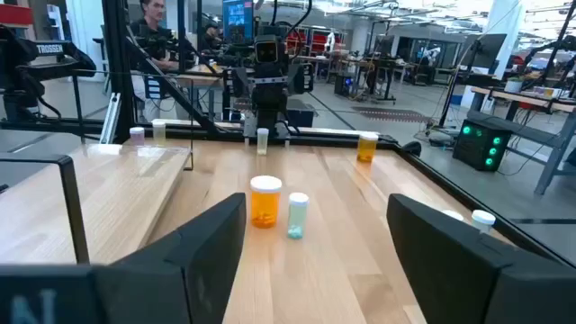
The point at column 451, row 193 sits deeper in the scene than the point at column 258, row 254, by 22.2 centimeters.
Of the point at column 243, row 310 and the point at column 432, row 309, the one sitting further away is the point at column 243, row 310.
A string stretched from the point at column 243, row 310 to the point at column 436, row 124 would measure 471.9 centimeters.
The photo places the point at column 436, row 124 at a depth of 436.3 centimeters.
